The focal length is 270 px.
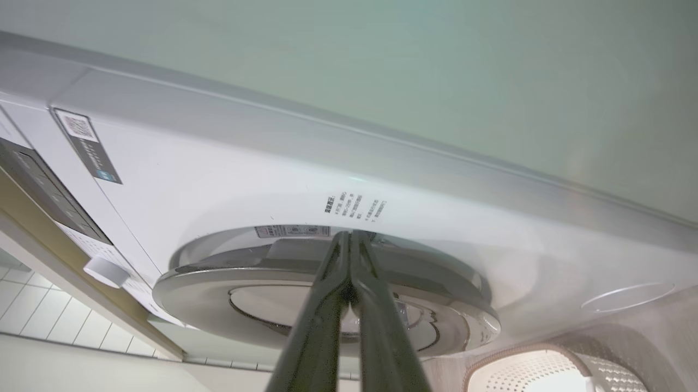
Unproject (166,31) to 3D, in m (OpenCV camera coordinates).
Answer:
(-0.110, -0.112, 0.154)

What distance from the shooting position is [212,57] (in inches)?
6.51

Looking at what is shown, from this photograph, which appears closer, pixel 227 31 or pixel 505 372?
pixel 227 31

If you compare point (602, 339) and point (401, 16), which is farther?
point (602, 339)

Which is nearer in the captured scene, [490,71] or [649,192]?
[490,71]

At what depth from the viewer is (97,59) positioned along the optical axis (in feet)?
0.548

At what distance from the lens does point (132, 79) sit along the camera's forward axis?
0.174m

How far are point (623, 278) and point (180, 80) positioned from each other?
0.480 metres

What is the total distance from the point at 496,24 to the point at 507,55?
0.020m

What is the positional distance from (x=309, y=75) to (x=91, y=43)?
0.139 meters

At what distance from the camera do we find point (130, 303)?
583 millimetres

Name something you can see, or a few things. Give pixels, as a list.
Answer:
- silvery ring (218, 283)

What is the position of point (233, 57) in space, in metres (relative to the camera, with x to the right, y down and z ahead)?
(-0.072, -0.101, 0.165)

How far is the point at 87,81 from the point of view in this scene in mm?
168

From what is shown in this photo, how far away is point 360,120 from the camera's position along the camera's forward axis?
193 millimetres

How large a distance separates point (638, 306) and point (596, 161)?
407 mm

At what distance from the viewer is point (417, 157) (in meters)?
0.201

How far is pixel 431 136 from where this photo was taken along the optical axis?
0.200 meters
